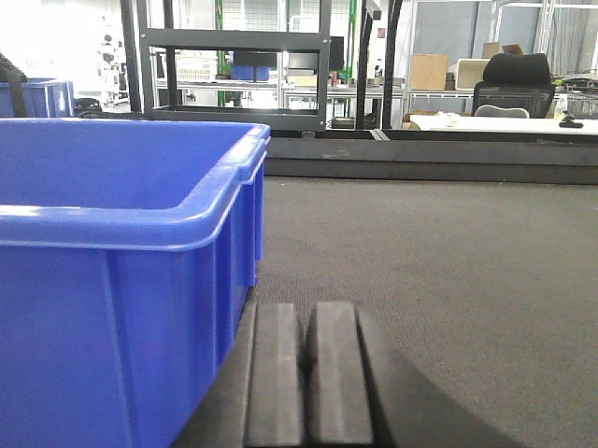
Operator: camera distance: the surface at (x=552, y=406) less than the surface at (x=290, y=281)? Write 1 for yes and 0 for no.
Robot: 1
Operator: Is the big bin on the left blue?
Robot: Yes, the big bin on the left is blue.
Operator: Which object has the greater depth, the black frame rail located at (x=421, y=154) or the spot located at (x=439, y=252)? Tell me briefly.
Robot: That would be the black frame rail.
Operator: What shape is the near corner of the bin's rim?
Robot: The near corner of the rim is rounded.
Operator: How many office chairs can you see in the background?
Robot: There is one office chair.
